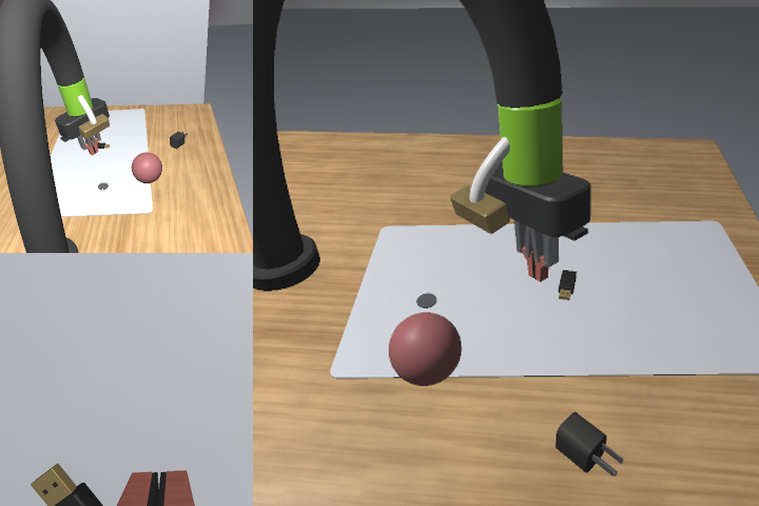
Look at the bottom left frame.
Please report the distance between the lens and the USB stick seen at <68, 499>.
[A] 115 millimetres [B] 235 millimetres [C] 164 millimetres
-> A
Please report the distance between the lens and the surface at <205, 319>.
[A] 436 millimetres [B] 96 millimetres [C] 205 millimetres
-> B
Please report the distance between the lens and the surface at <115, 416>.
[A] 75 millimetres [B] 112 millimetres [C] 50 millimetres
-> B
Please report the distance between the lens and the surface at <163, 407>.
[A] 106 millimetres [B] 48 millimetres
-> A
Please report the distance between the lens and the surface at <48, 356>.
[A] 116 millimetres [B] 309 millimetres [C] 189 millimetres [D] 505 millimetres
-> A
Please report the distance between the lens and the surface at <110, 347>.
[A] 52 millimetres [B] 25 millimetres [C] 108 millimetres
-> C
